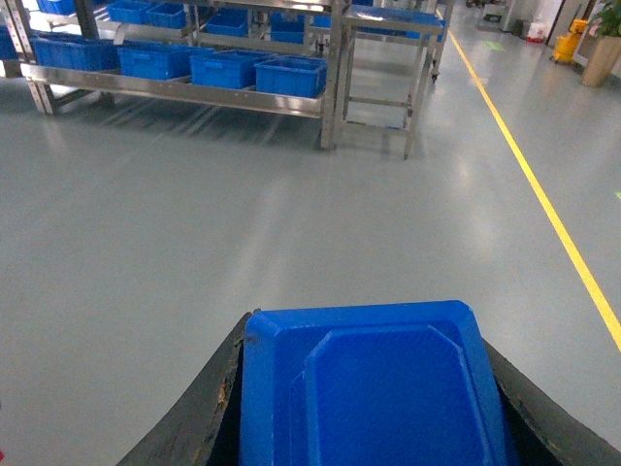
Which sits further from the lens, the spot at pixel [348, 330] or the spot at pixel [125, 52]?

spot at pixel [125, 52]

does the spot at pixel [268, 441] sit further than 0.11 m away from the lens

No.

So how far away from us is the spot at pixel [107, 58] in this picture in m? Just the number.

2.42

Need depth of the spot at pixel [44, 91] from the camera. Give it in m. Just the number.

2.59

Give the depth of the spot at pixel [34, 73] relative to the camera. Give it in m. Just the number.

2.41

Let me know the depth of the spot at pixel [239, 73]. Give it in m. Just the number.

2.26

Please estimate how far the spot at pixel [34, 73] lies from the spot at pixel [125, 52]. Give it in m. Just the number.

0.62

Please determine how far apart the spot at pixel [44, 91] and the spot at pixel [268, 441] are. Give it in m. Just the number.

3.28

